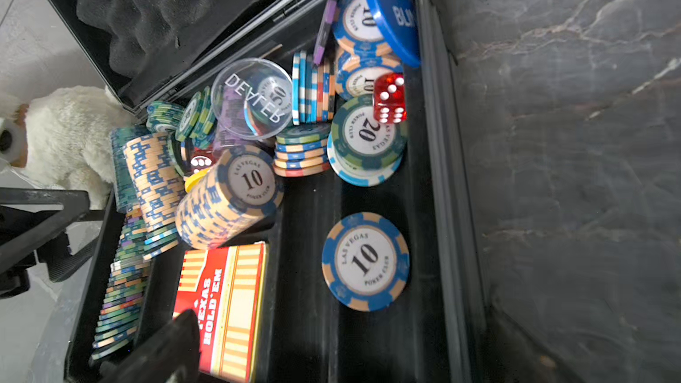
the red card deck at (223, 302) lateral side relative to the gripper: left
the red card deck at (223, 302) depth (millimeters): 177
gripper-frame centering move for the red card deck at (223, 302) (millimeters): 75 left; 65 down
